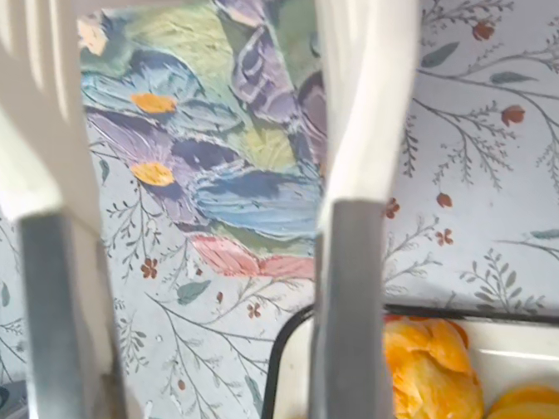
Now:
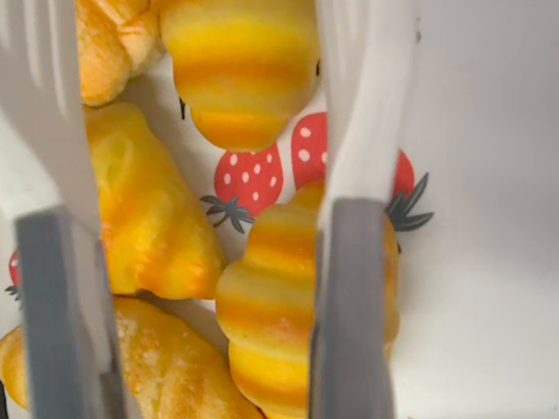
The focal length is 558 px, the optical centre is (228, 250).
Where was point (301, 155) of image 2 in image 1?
out of view
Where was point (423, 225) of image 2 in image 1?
out of view
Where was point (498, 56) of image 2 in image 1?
out of view
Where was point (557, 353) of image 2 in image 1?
out of view
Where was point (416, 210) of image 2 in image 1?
out of view
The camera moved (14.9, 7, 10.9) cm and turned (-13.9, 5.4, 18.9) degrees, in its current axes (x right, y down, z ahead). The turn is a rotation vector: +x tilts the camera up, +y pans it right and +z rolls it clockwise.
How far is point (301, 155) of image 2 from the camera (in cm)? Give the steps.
Same point in image 1: out of view, so can't triangulate
Depth: about 23.5 cm
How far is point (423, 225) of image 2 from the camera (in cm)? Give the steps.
Same point in image 1: out of view, so can't triangulate
Depth: about 21.7 cm
